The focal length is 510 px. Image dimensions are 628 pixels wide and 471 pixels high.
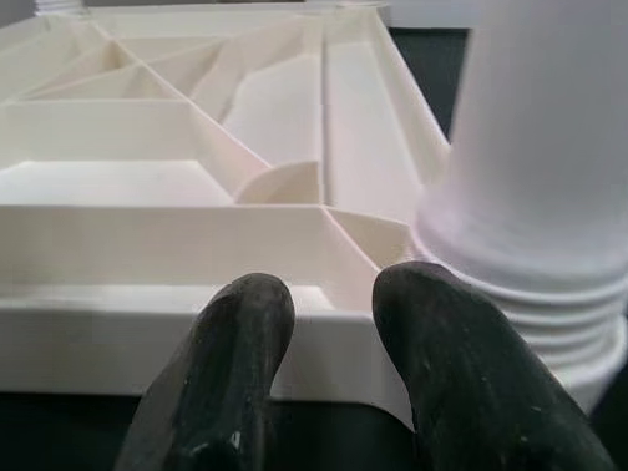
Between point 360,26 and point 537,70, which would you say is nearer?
point 537,70

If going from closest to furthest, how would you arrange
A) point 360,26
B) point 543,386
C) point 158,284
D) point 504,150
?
1. point 543,386
2. point 504,150
3. point 158,284
4. point 360,26

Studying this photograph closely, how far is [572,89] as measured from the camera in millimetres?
77

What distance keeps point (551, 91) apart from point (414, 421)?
5.9 cm

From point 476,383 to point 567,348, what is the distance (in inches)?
1.69

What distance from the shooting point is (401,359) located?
85 millimetres

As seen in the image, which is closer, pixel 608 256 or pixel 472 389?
pixel 472 389

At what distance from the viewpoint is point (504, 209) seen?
92 mm

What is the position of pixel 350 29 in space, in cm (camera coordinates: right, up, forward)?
(2.9, 16.4, 40.4)

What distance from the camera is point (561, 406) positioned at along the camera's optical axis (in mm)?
61

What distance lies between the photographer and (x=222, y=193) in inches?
7.73

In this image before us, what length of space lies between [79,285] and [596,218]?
125 mm

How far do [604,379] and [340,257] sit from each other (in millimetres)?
63

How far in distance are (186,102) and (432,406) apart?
0.595ft

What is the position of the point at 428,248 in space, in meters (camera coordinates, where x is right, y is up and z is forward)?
(0.023, -0.003, 0.105)

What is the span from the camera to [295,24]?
0.386 metres

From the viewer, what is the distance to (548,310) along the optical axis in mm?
93

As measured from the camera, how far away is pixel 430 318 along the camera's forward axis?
0.075 meters

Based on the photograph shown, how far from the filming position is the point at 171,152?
8.79 inches

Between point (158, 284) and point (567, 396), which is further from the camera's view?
point (158, 284)

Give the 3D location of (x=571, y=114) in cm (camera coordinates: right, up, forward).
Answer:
(3.9, 1.8, 7.8)

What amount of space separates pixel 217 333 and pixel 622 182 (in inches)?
2.73

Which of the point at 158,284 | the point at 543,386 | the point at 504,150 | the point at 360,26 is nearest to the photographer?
the point at 543,386
